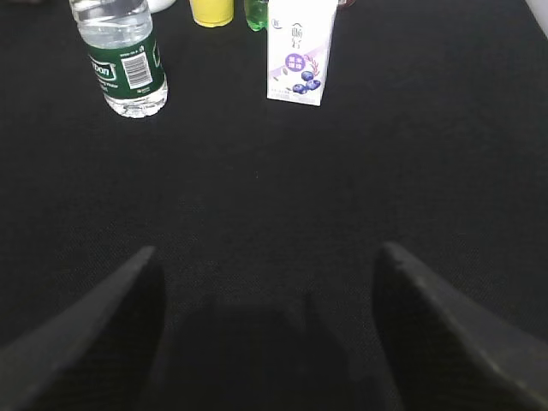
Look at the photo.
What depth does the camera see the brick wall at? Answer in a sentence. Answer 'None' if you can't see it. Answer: None
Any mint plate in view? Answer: No
Estimate the distance from the camera to the surface at (x=406, y=80). Tell me briefly. Answer: Roughly 40.9 cm.
Estimate depth: the surface at (x=198, y=84). Tell me briefly. Answer: Maybe 40.7 cm.
Where in the image do you see the small carton, and how far from the camera (in centimeters)? Answer 'None' if you can't see it. Answer: (x=299, y=62), 36.2 cm
